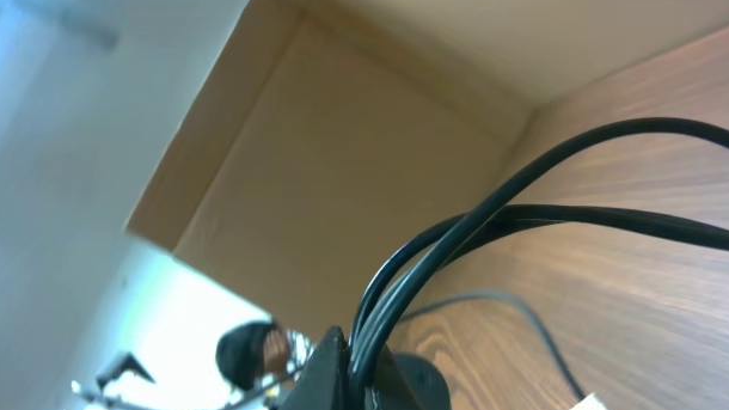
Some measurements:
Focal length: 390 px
(1) camera to pixel (277, 124) distance pls
(Unit: m) A rough figure will do. Tell me briefly.
Solution: 0.9 metres.
(2) camera to pixel (353, 184) distance pls
(Unit: m) A rough figure will do. Tell me briefly.
Solution: 0.9 metres.
(3) camera to pixel (32, 183) distance pls
(Unit: m) A rough figure will do. Tell me briefly.
Solution: 2.2 metres.
(4) camera to pixel (170, 369) distance pls
(Unit: m) A rough figure will do. Tell me briefly.
Solution: 2.3 metres.
(5) camera to pixel (66, 36) distance pls
(Unit: m) A rough figure will do. Tell me briefly.
Solution: 2.2 metres.
(6) camera to pixel (66, 31) distance pls
(Unit: m) A rough figure will do. Tell me briefly.
Solution: 2.2 metres.
(7) What depth does the camera see pixel (668, 243) at in m? A rough figure will do. Tell me briefly.
Solution: That's 0.4 metres.
(8) In three-dimensional space, how far apart are pixel (32, 183) and pixel (277, 124) in m? A rough figure will do. Tell me briefly.
Solution: About 2.2 metres apart.
